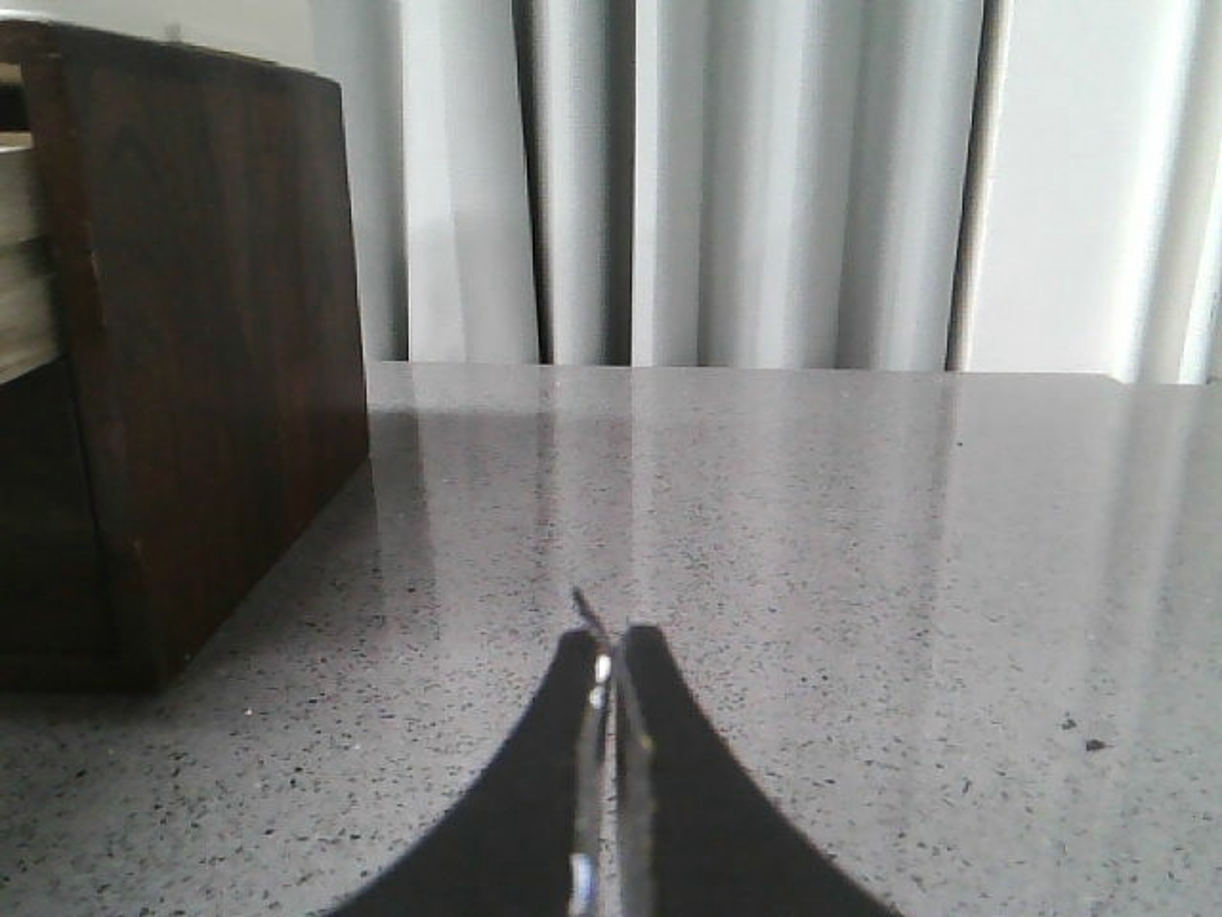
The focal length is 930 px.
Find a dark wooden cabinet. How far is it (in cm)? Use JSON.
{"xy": [191, 344], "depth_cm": 32.8}
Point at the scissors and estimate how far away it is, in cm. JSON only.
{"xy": [589, 608], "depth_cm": 37.5}
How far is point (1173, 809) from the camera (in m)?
0.261
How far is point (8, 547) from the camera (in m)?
0.299
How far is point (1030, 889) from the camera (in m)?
0.234
